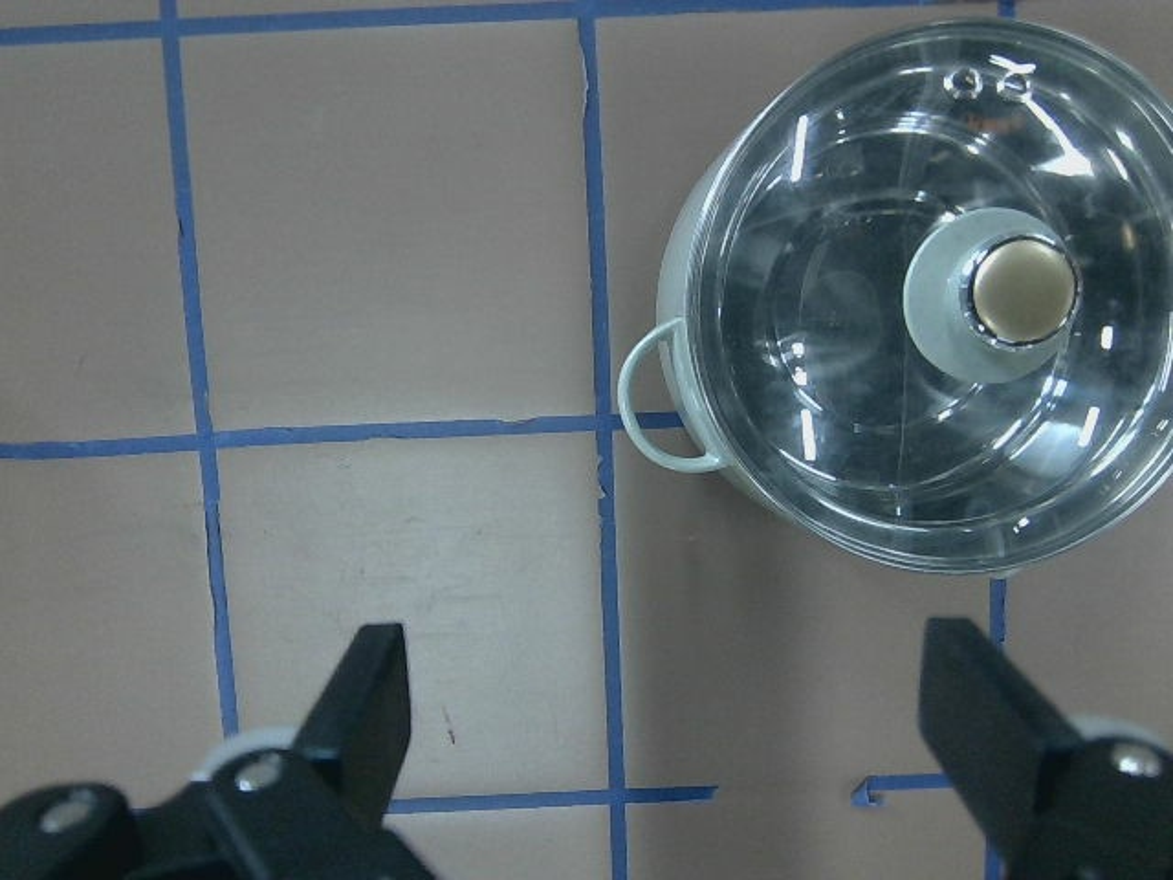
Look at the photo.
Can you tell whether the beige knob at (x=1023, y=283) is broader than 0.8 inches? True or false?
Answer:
True
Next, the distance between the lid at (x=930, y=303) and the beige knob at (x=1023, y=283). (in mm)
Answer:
Roughly 34 millimetres
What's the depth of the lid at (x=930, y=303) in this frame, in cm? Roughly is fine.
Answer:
Roughly 34 centimetres
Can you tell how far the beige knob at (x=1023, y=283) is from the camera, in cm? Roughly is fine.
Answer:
Roughly 32 centimetres
